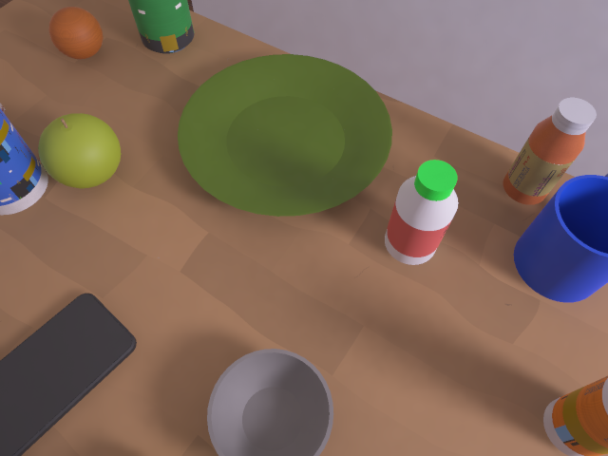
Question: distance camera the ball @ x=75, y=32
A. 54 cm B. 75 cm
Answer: A

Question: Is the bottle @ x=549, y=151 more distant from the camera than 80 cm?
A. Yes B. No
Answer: B

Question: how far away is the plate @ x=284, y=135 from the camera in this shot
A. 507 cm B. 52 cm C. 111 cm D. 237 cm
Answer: B

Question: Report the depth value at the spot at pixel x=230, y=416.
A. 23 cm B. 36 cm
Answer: B

